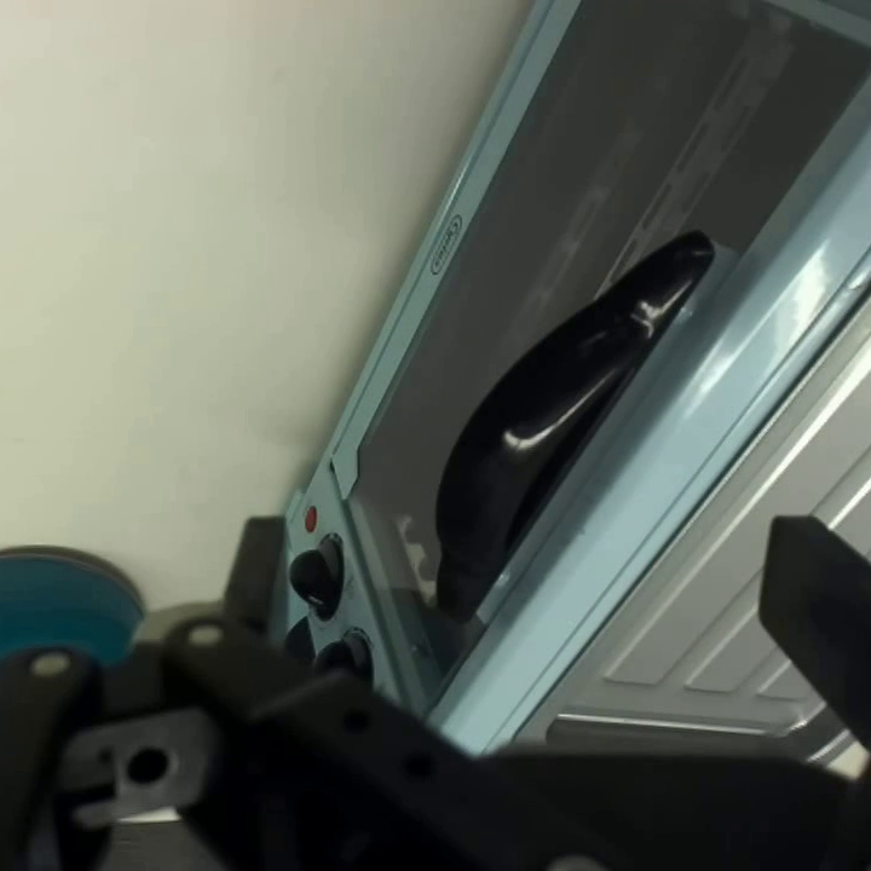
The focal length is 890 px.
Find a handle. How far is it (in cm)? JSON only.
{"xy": [540, 413], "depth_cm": 23.6}
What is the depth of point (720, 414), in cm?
22.5
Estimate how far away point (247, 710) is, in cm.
9.7
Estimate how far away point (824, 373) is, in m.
0.224
